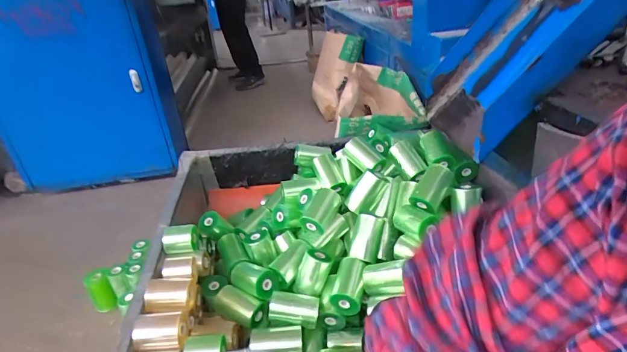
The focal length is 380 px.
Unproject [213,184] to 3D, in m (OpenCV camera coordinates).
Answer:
(-0.341, 0.030, 1.306)

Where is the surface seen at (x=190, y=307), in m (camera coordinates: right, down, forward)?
(-0.262, 0.278, 0.812)

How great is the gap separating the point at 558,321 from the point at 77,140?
1880 mm

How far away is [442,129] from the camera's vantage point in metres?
1.023

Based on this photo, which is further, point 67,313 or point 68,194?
point 68,194

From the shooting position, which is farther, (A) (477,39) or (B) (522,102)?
(A) (477,39)

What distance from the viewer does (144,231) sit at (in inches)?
57.14

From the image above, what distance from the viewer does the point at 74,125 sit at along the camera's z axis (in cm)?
165.2

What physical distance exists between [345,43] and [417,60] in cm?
76.6

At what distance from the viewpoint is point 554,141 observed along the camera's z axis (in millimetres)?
671

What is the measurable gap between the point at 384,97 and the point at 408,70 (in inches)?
5.33

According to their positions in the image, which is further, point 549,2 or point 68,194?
point 68,194

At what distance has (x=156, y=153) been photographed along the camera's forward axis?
70.26 inches

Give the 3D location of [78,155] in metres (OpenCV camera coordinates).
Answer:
(-1.046, -0.090, 1.699)

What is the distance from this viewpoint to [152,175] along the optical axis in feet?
6.083

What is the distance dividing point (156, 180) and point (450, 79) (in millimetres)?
1466

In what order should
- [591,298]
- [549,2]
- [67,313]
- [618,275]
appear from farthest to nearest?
1. [67,313]
2. [549,2]
3. [591,298]
4. [618,275]

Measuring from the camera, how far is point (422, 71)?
53.49 inches

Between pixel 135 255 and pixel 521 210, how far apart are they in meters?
1.105

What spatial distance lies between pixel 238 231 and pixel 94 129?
1.004 m

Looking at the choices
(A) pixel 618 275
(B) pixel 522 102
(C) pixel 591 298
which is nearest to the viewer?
(A) pixel 618 275

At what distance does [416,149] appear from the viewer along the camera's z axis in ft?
3.515

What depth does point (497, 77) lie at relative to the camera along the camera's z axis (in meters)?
0.896
